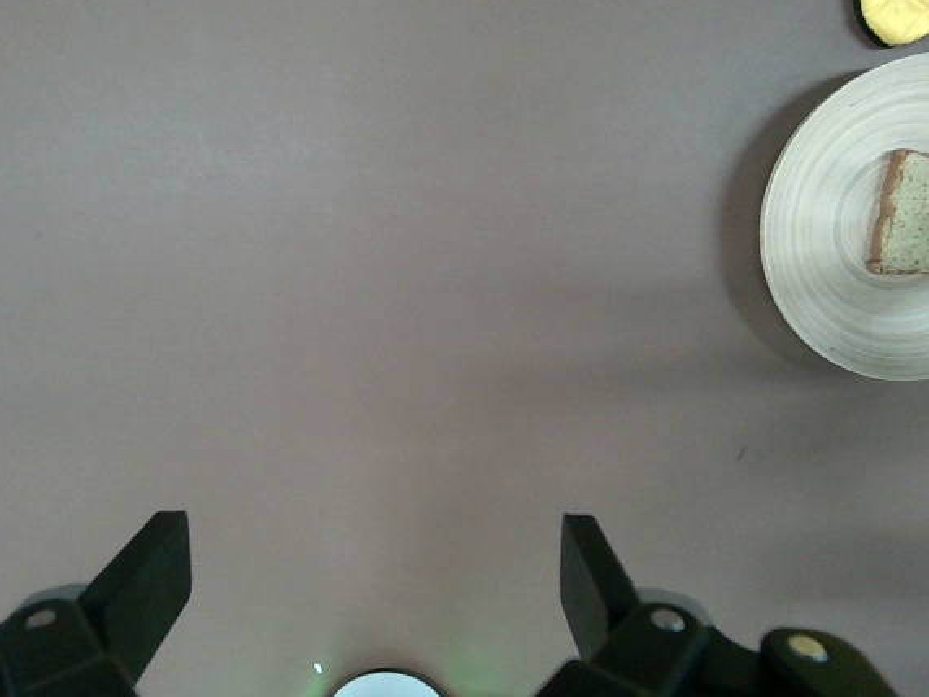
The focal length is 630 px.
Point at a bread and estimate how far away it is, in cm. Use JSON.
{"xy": [902, 214], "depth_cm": 58.4}
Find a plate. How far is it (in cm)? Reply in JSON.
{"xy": [827, 240], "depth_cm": 60.0}
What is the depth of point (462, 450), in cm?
66.0
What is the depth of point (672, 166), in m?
0.61
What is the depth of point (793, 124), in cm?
60.4
